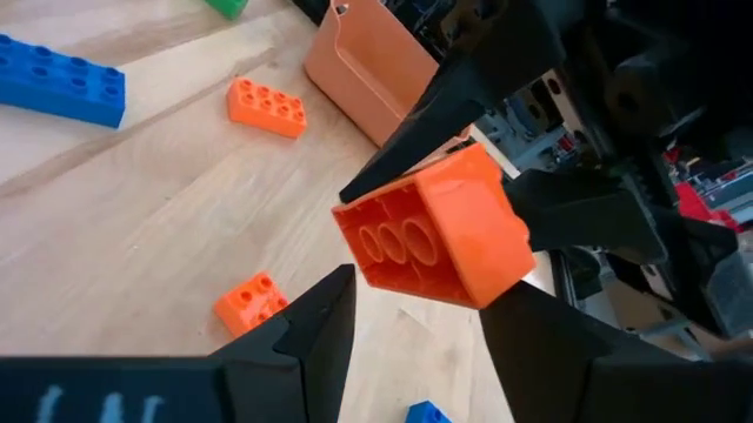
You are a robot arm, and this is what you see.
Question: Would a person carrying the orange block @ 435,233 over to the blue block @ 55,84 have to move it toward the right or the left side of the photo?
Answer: left

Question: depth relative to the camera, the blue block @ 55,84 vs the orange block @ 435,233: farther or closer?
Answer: farther

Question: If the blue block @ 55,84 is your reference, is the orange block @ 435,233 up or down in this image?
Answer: down

